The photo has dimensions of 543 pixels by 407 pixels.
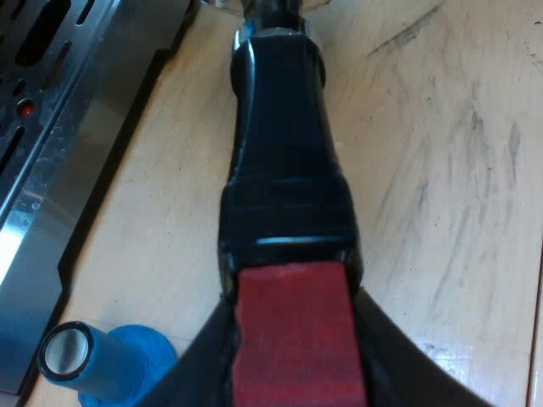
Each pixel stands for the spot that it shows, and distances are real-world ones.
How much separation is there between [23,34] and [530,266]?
0.312 meters

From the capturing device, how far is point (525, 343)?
0.245 metres

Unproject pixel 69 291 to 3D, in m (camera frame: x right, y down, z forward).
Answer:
(-0.118, 0.042, 0.293)

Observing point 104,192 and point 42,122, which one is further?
point 104,192

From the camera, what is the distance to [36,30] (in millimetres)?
310

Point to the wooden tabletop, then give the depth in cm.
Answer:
(441, 170), 29.2 cm

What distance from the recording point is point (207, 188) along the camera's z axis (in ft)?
1.017

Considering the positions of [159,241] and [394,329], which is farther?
[159,241]

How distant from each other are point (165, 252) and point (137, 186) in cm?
5.0

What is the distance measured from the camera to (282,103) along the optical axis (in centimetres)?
12.5

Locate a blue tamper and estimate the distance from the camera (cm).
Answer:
(102, 365), 20.8 cm

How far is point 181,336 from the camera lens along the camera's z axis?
27.1cm

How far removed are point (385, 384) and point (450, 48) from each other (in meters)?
0.296

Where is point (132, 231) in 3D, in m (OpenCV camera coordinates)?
(-0.086, 0.009, 0.304)

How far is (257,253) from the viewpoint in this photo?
9.2 cm

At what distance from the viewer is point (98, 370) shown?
20.7 cm

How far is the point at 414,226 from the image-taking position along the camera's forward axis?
0.917 feet

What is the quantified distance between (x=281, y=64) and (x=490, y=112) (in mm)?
210

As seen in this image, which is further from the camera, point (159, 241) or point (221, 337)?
point (159, 241)
